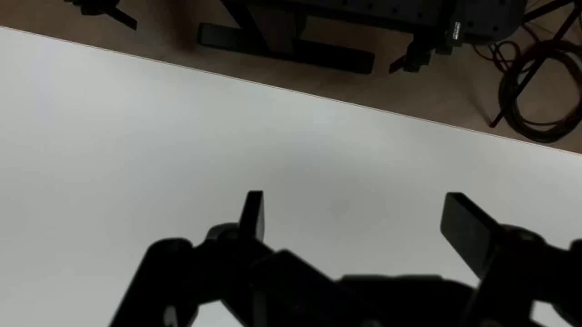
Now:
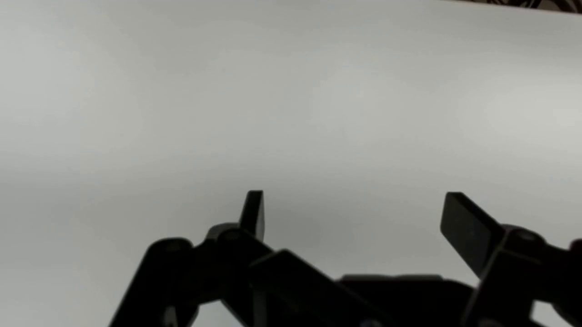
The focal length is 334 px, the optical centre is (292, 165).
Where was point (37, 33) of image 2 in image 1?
[16, 101]
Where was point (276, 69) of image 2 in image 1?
[217, 155]
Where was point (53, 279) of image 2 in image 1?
[12, 304]
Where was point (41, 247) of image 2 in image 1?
[4, 277]
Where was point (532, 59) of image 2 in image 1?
[454, 175]
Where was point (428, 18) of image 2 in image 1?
[359, 126]
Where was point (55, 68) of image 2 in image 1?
[29, 131]
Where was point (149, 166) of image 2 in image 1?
[100, 223]
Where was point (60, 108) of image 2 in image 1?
[30, 165]
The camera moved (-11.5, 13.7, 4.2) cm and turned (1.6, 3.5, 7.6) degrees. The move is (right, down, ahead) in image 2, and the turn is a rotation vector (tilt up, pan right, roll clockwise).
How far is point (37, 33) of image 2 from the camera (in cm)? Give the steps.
Same point in image 1: (16, 101)
Lens distortion: small
Without the rotation = (16, 101) rotated by (-1.6, -3.5, -7.6) degrees = (-25, 148)
Parallax in y = 148 − 33 = 115 px
Pixels from centre = 148 − 165 = -17 px
Depth = (focal length × move down − pixels from centre × move ahead) ÷ parallax = (334 × 13.7 − (-17) × 4.2) ÷ 115 = (4575.8 − (-71.4)) ÷ 115 = 4647.2 ÷ 115 = 40.4 cm
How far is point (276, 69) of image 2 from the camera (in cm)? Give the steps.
Same point in image 1: (217, 155)
Lens distortion: small
Without the rotation = (217, 155) rotated by (-1.6, -3.5, -7.6) degrees = (195, 176)
Parallax in y = 176 − 69 = 107 px
Pixels from centre = 176 − 165 = 11 px
Depth = (focal length × move down − pixels from centre × move ahead) ÷ parallax = (334 × 13.7 − 11 × 4.2) ÷ 107 = (4575.8 − 46.2) ÷ 107 = 4529.6 ÷ 107 = 42.3 cm
